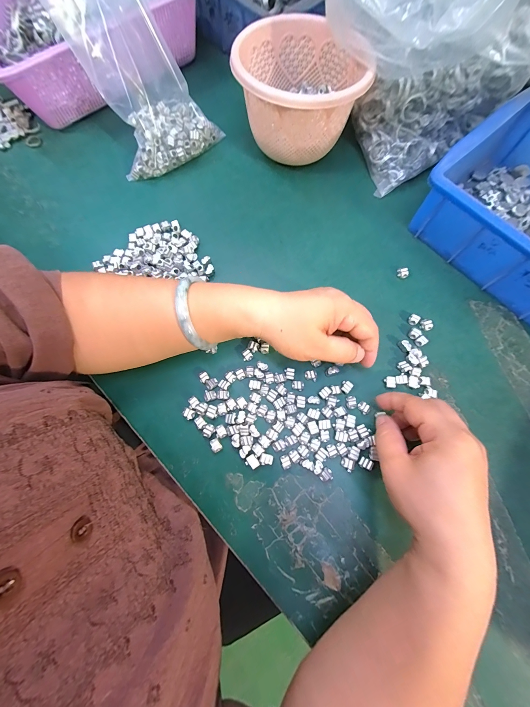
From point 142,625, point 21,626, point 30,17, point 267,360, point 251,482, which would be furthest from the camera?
point 30,17

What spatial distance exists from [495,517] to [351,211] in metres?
0.35

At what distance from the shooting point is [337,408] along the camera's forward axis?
26.0cm

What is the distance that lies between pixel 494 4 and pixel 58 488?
0.46 m

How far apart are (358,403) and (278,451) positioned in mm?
92

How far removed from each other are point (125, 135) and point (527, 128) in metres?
0.50

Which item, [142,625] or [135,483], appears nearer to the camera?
[142,625]

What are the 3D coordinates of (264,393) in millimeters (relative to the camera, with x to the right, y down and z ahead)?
(-1, 41, 265)

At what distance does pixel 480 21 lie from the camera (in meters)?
0.21

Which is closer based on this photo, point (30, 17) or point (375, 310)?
point (375, 310)

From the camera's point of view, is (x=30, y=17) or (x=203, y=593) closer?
(x=203, y=593)

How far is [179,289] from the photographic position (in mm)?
222

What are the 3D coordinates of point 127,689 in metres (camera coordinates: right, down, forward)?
(-0.069, 0.167, 0.132)

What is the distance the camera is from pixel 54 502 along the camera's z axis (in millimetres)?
151

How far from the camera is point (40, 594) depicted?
137 mm

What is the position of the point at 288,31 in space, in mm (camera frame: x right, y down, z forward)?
(27, -373, 306)

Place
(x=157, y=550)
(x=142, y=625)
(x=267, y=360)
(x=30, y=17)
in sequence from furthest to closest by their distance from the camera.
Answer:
(x=30, y=17)
(x=267, y=360)
(x=157, y=550)
(x=142, y=625)

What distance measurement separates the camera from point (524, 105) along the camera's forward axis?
281 millimetres

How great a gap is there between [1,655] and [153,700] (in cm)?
7.5

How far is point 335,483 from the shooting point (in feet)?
0.81

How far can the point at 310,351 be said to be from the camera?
0.21 metres

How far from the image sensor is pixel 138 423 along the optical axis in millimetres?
265

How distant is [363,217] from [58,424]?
370mm
